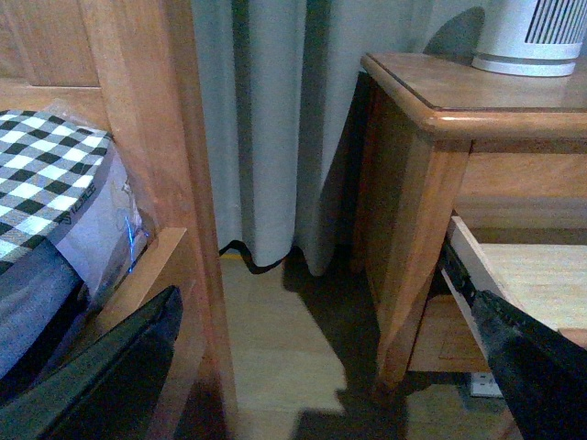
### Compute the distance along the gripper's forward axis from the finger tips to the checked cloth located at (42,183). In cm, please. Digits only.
13.1

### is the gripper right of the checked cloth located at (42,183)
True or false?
true

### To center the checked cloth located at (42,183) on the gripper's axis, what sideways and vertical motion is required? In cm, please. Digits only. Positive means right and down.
(-16.4, 2.1)

